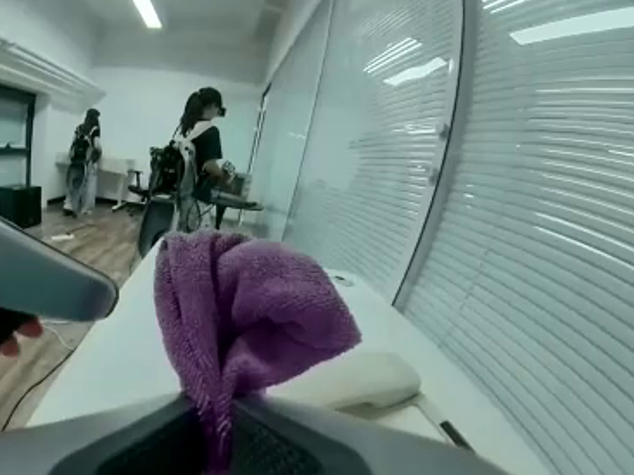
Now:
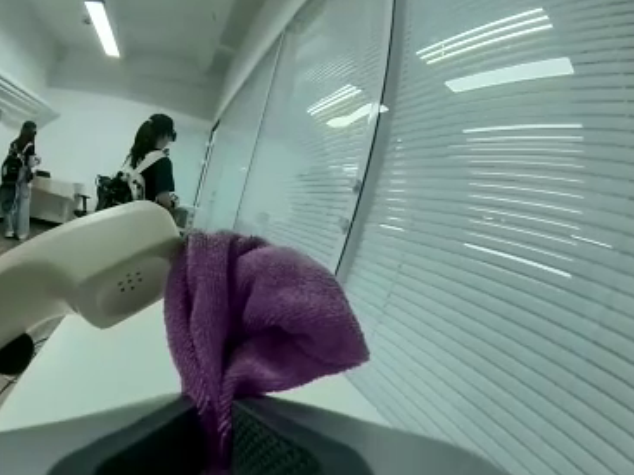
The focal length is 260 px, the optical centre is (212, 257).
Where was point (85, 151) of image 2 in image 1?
[136, 125]
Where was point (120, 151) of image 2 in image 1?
[170, 121]
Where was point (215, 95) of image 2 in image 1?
[264, 59]
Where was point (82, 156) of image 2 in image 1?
[132, 131]
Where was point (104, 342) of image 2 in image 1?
hidden
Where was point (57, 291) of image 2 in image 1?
moved
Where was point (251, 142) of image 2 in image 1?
[309, 100]
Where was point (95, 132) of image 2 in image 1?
[143, 107]
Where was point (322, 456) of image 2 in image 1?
on the gripper
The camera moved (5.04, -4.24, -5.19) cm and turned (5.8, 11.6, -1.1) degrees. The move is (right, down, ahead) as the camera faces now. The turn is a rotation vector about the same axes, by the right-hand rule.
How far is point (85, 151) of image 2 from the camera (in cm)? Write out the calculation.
Match in image 1: (136, 125)
Lens distortion: too large to triangulate
Estimated depth ≈ 376.0 cm
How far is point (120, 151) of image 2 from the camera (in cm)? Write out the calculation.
Match in image 1: (170, 121)
Lens distortion: too large to triangulate
Estimated depth ≈ 385.1 cm
